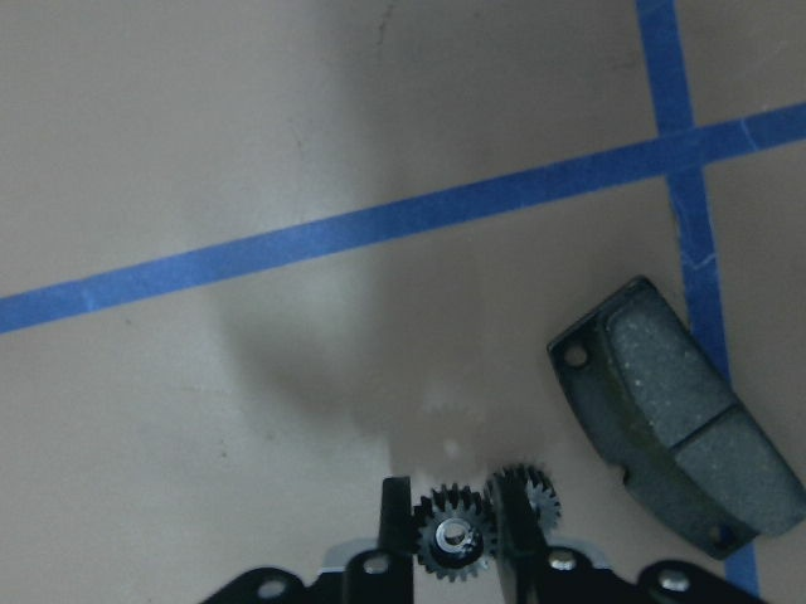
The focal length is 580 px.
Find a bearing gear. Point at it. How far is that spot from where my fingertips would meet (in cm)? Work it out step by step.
Where the fingertips would meet: at (451, 513), depth ≈ 16.0 cm
Bearing gear: at (455, 522), depth ≈ 15.1 cm
Ahead = object depth − fingertip depth = 15.1 − 16.0 = -0.9 cm
Right of the fingertips ≈ 0.0 cm
Down from the fingertips ≈ -0.1 cm
Distance = √(ahead² + right² + down²) = √((-0.9)² + 0.0² + (-0.1)²) = 0.9 cm
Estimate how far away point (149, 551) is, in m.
0.181
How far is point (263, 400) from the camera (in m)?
0.172
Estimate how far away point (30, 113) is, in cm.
15.5
